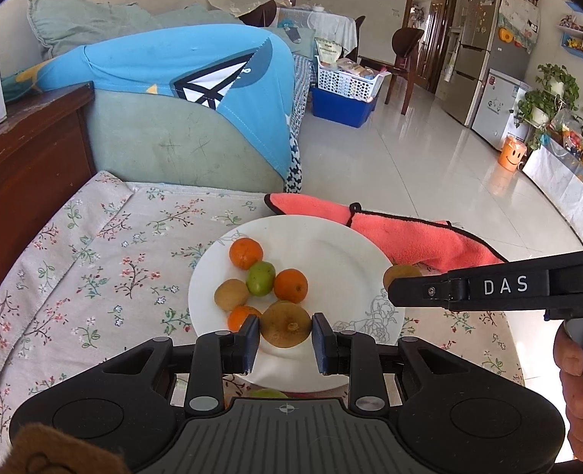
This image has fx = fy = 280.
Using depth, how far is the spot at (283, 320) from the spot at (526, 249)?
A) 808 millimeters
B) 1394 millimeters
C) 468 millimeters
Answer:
B
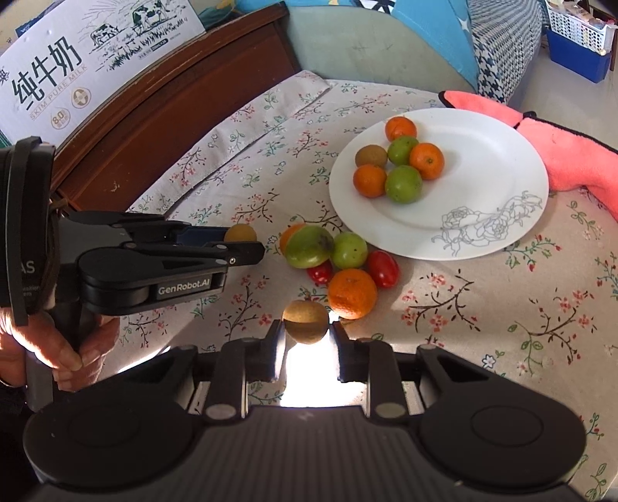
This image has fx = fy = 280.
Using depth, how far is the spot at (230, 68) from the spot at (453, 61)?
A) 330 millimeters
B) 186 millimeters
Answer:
A
